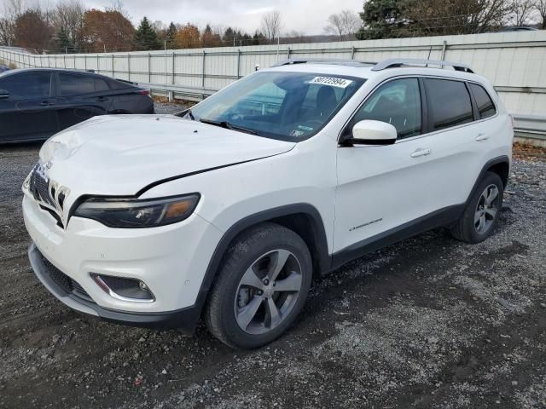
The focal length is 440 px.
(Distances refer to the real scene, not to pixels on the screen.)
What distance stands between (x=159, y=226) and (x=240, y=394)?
1.05m

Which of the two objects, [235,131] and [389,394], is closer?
[389,394]

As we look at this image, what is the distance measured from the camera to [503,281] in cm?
390

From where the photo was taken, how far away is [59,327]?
292 centimetres

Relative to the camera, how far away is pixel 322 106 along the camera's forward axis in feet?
10.4

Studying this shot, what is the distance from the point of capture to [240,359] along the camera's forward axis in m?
2.71

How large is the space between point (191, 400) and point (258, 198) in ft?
3.77

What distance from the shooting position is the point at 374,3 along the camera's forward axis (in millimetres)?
29141

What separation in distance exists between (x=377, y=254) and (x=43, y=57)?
131 ft

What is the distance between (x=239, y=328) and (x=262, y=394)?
395 mm

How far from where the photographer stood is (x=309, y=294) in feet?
11.5

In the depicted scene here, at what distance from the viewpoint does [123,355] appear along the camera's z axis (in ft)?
8.79

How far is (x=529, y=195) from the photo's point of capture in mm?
6535

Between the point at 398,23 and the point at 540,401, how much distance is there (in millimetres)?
29184

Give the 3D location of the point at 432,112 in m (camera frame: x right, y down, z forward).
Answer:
(1.36, -0.79, 3.74)

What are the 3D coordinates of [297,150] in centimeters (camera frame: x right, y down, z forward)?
(15, -34, 273)

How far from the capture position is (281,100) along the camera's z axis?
11.3 feet

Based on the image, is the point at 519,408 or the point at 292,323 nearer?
the point at 519,408

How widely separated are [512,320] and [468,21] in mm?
21458

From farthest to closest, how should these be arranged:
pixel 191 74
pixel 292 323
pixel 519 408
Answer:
pixel 191 74 → pixel 292 323 → pixel 519 408

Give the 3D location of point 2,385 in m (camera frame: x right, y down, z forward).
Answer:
(-1.47, 0.99, 2.39)

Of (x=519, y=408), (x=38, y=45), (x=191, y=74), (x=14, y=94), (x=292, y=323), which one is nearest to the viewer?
(x=519, y=408)
